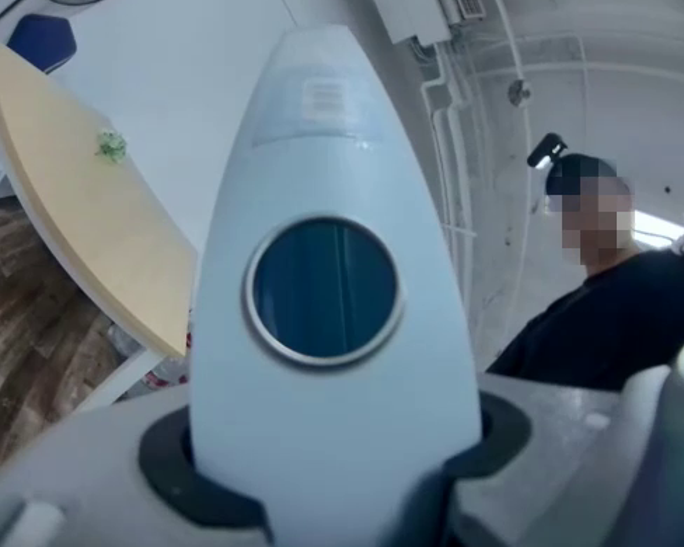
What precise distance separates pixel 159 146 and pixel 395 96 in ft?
8.143

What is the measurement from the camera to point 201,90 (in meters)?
0.921

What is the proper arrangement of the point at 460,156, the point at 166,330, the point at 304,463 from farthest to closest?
1. the point at 460,156
2. the point at 166,330
3. the point at 304,463

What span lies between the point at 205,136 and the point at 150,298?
3.614 ft

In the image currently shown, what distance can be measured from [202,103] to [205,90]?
0.301ft

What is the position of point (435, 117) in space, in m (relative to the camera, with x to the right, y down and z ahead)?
(1.046, -1.703, 1.904)

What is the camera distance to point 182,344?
0.633 meters

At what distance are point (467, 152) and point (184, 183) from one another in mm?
2816

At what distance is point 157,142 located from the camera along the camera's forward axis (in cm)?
90.9

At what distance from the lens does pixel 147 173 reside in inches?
37.22

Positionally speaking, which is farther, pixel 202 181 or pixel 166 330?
pixel 202 181

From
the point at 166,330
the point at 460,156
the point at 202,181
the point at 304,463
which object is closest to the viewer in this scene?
the point at 304,463

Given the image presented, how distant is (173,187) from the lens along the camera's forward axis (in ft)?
3.499

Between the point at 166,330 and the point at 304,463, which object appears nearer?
the point at 304,463

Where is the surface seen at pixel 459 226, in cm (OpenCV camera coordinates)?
(163.2, -64.3, 271.7)

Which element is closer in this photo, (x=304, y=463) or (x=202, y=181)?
(x=304, y=463)

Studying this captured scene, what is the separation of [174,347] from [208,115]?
1.379m

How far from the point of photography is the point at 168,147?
0.963m

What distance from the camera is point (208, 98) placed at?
3.175 ft

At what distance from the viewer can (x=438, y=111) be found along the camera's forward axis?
1854 millimetres

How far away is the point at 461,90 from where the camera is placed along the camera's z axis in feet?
5.552

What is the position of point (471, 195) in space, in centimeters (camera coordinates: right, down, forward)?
(168.0, -98.8, 241.4)

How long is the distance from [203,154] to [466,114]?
2.624 m
